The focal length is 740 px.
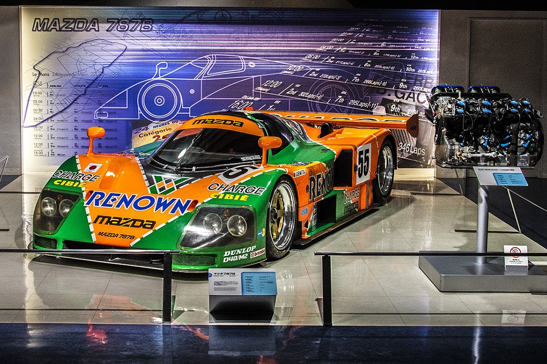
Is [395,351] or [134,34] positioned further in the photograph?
[134,34]

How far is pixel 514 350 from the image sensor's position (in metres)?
4.50

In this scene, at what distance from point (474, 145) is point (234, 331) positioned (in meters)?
3.04

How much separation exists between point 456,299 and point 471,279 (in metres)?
0.28

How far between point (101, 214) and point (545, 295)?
3643 mm

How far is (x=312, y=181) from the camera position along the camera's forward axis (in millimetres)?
7211

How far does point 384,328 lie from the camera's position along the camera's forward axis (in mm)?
4856

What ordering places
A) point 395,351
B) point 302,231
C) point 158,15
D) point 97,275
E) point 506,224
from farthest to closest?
1. point 158,15
2. point 506,224
3. point 302,231
4. point 97,275
5. point 395,351

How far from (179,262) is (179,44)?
6700 mm

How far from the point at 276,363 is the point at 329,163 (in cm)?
367

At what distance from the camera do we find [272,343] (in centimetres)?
459

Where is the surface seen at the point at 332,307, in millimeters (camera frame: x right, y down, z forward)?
(411, 872, 5102)

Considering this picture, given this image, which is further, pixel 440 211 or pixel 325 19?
pixel 325 19

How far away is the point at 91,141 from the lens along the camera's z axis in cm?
747

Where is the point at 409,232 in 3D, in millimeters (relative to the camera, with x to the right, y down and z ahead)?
(1453, 544, 7848)

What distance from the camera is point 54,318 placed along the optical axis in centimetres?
492

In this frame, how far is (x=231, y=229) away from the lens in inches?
237

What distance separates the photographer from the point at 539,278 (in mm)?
5747

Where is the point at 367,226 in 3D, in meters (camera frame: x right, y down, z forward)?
(1.03, 0.49, 8.13)

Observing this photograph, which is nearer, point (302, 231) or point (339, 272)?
point (339, 272)

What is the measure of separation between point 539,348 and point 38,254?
433 centimetres

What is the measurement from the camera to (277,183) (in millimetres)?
6488

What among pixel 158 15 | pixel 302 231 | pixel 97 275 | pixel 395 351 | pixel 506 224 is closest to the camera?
pixel 395 351
